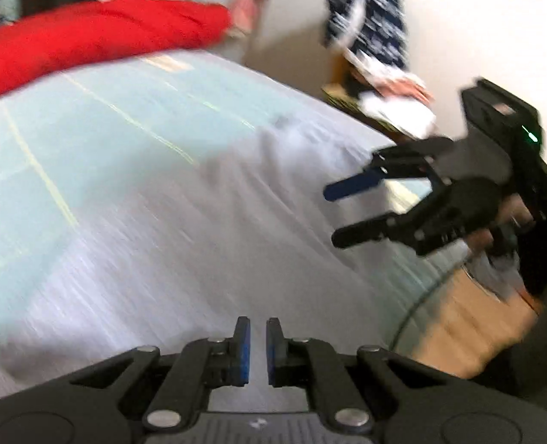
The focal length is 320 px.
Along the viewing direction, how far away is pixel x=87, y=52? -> The camera is 21.3 in from pixel x=87, y=52.
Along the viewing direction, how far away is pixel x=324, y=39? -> The camera is 43.1 in from pixel x=324, y=39.
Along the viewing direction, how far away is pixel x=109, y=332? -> The camera is 7.1 in from pixel x=109, y=332.
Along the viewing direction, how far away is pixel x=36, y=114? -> The camera is 14.6 in from pixel x=36, y=114.
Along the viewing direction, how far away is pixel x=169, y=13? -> The camera is 27.2 in from pixel x=169, y=13.
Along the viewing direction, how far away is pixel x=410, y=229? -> The camera is 7.0 in from pixel x=410, y=229.
